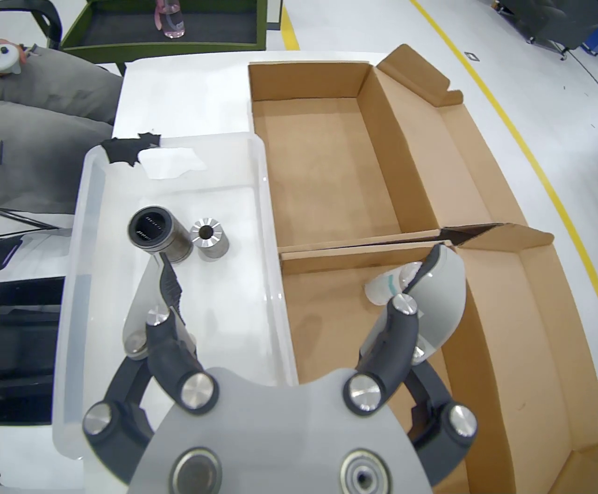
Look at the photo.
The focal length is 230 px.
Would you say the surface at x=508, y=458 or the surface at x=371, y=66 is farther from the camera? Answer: surface at x=371, y=66
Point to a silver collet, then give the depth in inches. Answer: x=208, y=236, 10.9 inches
